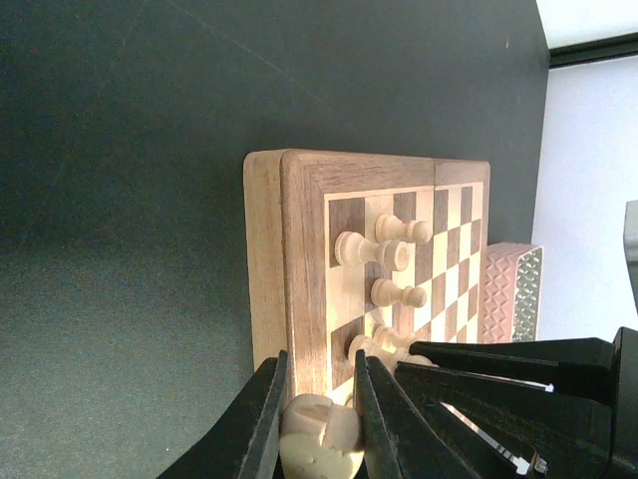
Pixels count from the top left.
Question: Give the 3D distance separating point x=592, y=165 and point x=453, y=80. (Unit: mm)
Answer: 544

Question: is point x=387, y=121 further away than 600 millimeters from cam
Reply YES or NO.
Answer: NO

Question: What's the distance to point x=622, y=303 from the camera position (mm)?
Answer: 674

